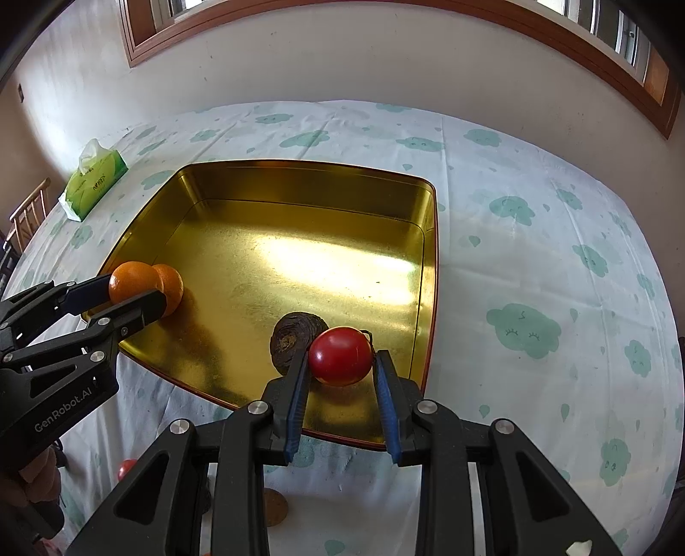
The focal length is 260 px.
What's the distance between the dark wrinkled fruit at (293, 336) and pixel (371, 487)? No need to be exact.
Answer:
approx 99 mm
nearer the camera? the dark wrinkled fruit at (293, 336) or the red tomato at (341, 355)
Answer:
The closer one is the red tomato.
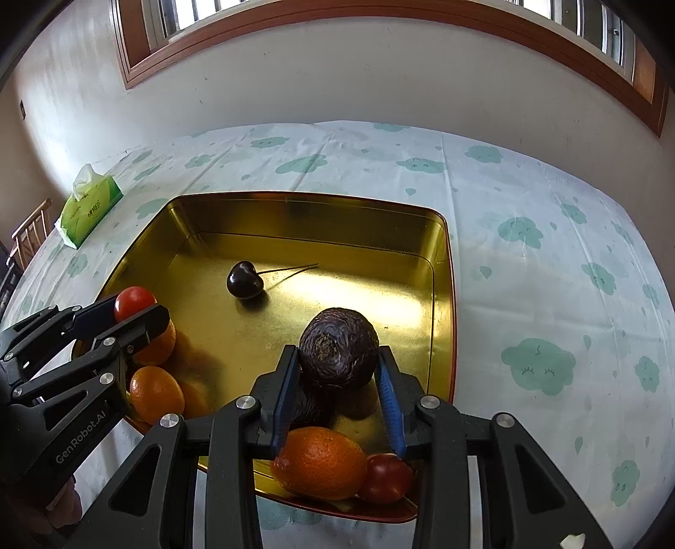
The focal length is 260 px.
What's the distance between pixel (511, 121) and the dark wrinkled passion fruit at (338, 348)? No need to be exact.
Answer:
approx 574 mm
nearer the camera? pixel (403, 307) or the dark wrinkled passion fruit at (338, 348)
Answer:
The closer one is the dark wrinkled passion fruit at (338, 348).
